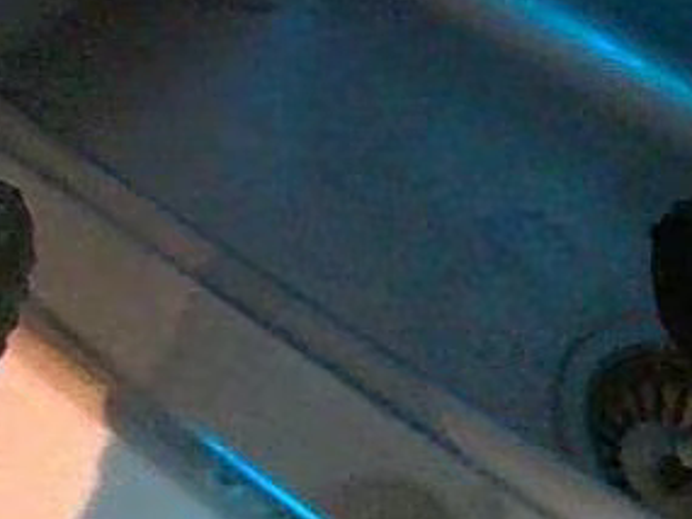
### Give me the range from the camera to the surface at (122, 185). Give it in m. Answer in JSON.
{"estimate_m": 0.133}

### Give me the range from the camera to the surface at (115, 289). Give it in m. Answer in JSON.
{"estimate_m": 0.121}

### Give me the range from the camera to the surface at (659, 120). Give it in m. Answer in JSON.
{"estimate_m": 0.435}

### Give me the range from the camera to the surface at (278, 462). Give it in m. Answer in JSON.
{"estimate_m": 0.111}

